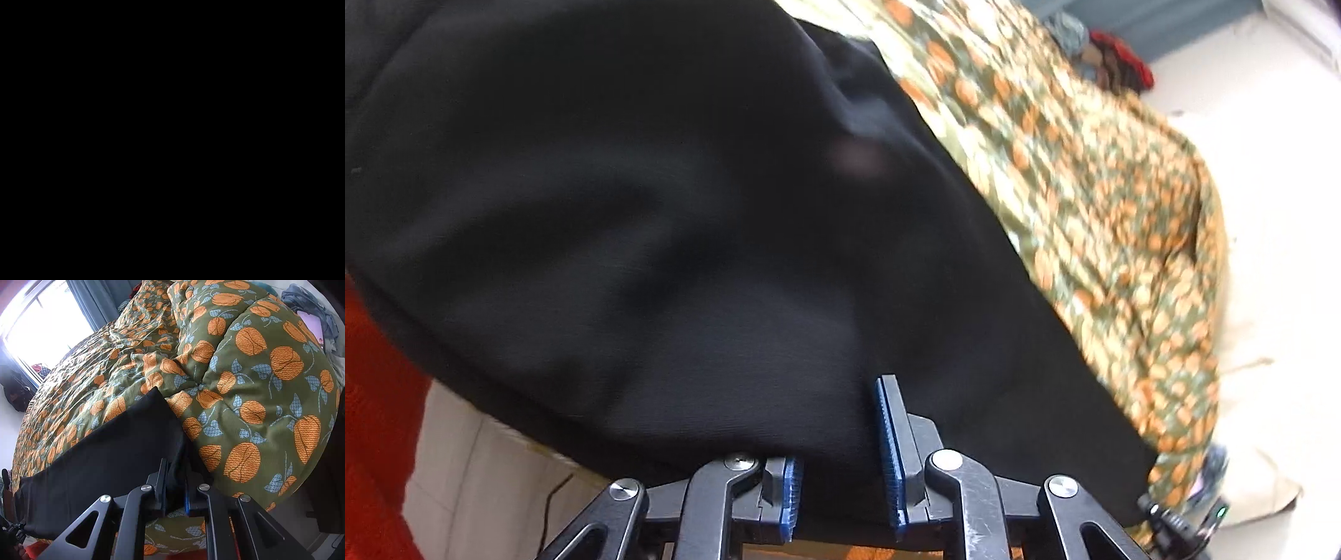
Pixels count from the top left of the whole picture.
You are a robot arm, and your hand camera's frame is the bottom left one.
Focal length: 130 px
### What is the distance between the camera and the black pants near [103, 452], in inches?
5.7 inches

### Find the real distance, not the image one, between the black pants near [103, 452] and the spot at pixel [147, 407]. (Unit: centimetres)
7.8 centimetres

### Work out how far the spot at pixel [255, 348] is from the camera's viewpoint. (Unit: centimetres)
10.2 centimetres

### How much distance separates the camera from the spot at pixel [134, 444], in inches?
5.3 inches

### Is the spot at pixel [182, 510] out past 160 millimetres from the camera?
no

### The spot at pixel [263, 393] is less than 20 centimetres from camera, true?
yes

